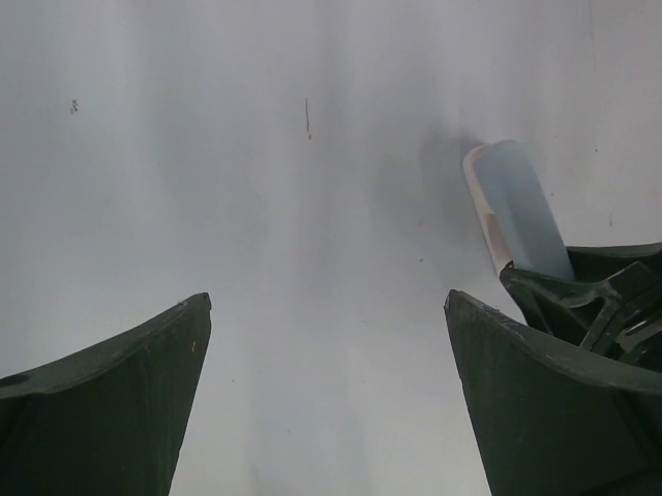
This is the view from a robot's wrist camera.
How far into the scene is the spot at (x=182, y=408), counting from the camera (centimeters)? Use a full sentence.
Measured from the camera, the spot at (x=182, y=408) is 11.8 cm away.

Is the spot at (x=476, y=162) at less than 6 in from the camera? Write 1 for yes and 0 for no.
0

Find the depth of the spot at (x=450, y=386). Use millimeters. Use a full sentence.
Along the camera's viewing axis, the spot at (x=450, y=386) is 307 mm out.

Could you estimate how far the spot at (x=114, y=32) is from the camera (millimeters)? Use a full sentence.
In camera coordinates, the spot at (x=114, y=32) has a depth of 225 mm.

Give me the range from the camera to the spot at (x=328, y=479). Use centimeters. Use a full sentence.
Seen from the camera, the spot at (x=328, y=479) lies at a depth of 30.9 cm.

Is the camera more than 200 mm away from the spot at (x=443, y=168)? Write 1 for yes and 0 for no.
1

